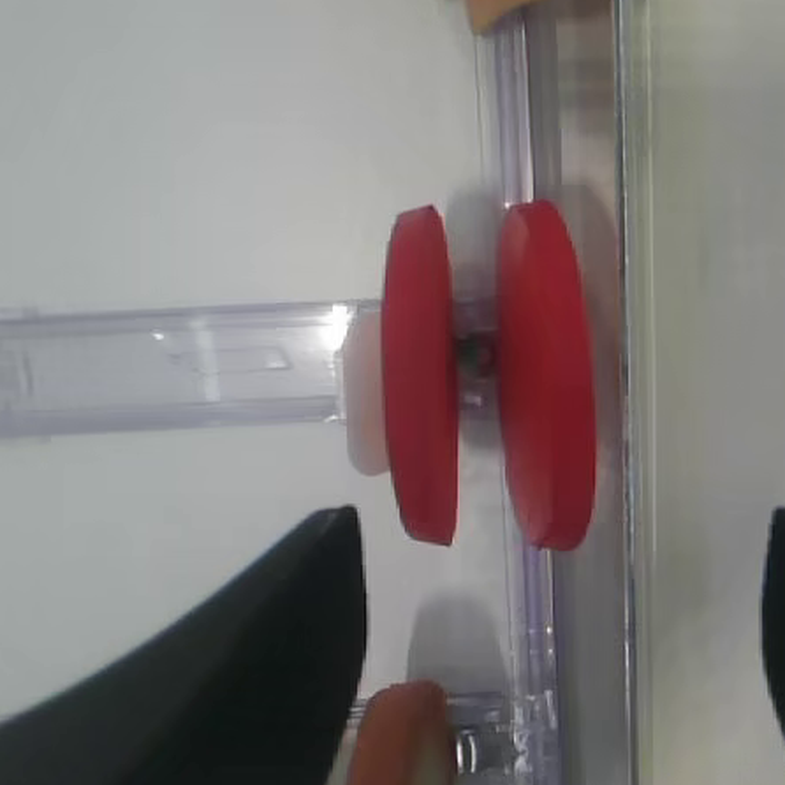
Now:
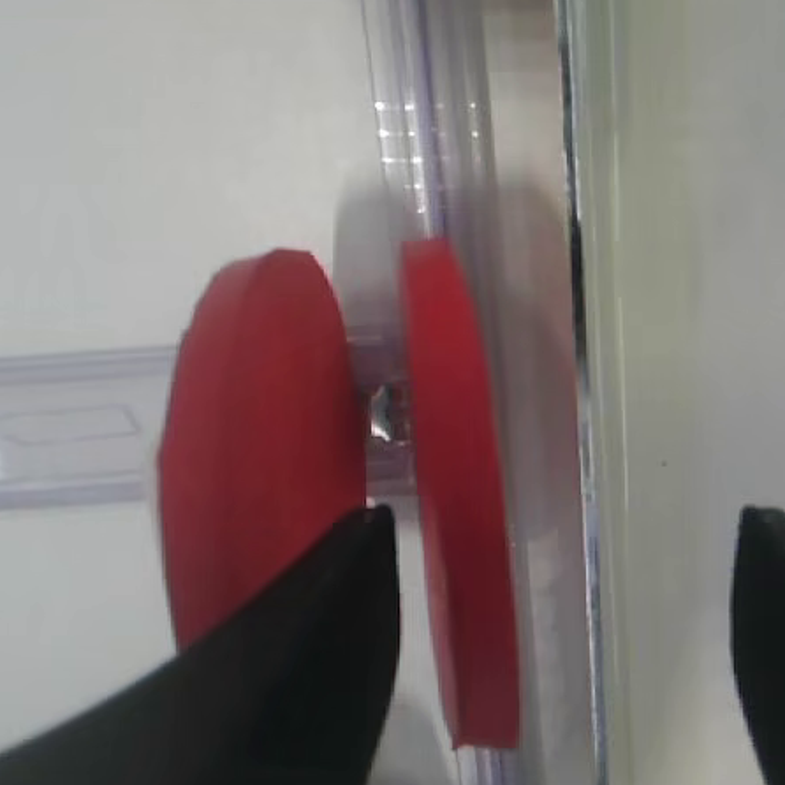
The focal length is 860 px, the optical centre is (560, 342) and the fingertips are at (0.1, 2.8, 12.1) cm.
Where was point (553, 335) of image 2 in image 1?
[601, 306]
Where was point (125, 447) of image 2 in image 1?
[283, 379]
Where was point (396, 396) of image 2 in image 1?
[483, 343]
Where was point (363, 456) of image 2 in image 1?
[457, 388]
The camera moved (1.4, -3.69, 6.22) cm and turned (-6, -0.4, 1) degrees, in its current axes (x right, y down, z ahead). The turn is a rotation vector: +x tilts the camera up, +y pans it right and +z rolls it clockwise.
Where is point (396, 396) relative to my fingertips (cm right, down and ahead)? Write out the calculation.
Match in image 1: (483, 343)
Lens distortion: small
With the camera's turn undone = (483, 343) rotated by (6, 0.4, -1) degrees = (488, 254)
Shift in y = 254 - 396 = -142 px
Pixels from centre = 254 - 342 = -88 px
Depth = (focal length × move down - pixels from centre × move ahead) / shift = (860 × (-3.69) - (-88) × 6.22) / (-142) = (-3173.4 - (-547.36)) / (-142) = -2626.04 / (-142) = 18.5 cm
Right of the camera = (x - centre x) × depth / focal length = (396 - 560) × 18.5 / 860 = -3.5 cm
Down from the camera = (y - centre y) × depth / focal length = (396 - 342) × 18.5 / 860 = 1.2 cm
From the fingertips = (right, down, depth) - fingertips = (-3.5, 1.2, 18.5) - (0.1, 2.8, 12.1) = (-3.6, -1.6, 6.4) cm
Would closing now pinch that exact spot? no
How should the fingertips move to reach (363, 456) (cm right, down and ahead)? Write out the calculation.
Match in image 1: (457, 388)
Lens distortion: small
With the camera's turn undone = (457, 388) rotated by (6, 0.4, -1) degrees = (463, 300)
Shift in y = 300 - 456 = -156 px
Pixels from centre = 300 - 342 = -42 px
Depth = (focal length × move down - pixels from centre × move ahead) / shift = (860 × (-3.69) - (-42) × 6.22) / (-156) = (-3173.4 - (-261.24)) / (-156) = -2912.16 / (-156) = 18.7 cm
Right of the camera = (x - centre x) × depth / focal length = (363 - 560) × 18.7 / 860 = -4.3 cm
Down from the camera = (y - centre y) × depth / focal length = (456 - 342) × 18.7 / 860 = 2.5 cm
From the fingertips = (right, down, depth) - fingertips = (-4.3, 2.5, 18.7) - (0.1, 2.8, 12.1) = (-4.4, -0.3, 6.6) cm
Would closing now pinch that exact spot? no
